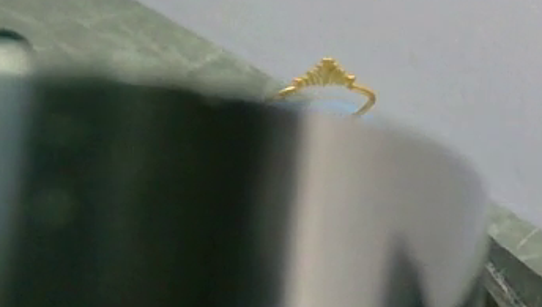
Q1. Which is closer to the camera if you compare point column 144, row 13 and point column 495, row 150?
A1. Point column 495, row 150.

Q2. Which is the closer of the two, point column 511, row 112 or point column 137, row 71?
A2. Point column 511, row 112.

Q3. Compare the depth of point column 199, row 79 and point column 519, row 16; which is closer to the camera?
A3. Point column 519, row 16.

